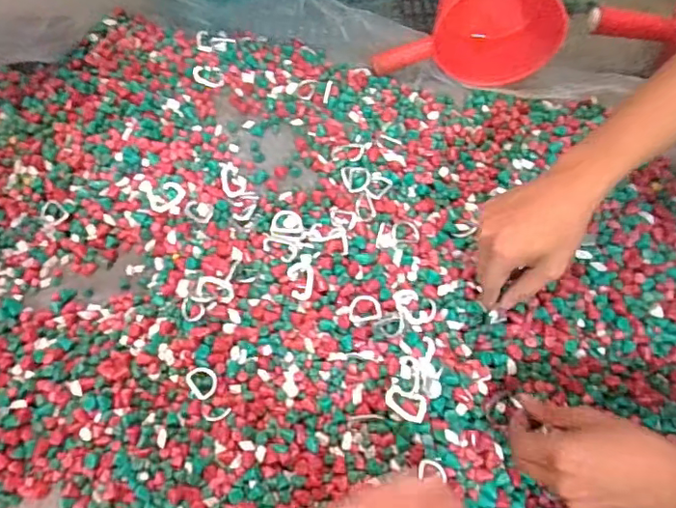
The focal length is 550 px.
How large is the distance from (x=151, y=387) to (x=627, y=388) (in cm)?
49.5

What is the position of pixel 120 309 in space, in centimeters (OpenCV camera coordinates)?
(-24.5, 6.2, 60.4)

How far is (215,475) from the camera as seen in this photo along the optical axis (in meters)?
0.535

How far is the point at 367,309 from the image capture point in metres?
0.585

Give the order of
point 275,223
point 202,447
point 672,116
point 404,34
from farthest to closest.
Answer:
point 404,34
point 275,223
point 202,447
point 672,116

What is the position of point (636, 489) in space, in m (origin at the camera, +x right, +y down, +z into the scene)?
(0.234, 0.184, 0.457)

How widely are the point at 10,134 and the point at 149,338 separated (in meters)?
0.312

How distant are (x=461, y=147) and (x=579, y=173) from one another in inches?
7.98

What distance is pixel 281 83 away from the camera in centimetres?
70.5

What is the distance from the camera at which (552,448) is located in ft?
1.558

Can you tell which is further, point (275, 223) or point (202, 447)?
point (275, 223)

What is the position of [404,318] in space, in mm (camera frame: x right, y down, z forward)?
(68, 66, 583)

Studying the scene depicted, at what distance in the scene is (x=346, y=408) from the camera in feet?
1.877

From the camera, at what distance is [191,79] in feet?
2.291

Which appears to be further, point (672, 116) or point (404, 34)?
point (404, 34)

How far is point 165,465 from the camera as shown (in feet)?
1.763

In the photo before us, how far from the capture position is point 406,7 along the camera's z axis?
2.509 feet

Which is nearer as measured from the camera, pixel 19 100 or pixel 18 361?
pixel 18 361

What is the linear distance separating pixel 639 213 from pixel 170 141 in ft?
1.810

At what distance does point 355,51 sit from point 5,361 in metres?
0.568

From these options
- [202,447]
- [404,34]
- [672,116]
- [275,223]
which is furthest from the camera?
[404,34]

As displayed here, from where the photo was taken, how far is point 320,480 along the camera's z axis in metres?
0.546

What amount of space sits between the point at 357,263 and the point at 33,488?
0.393m
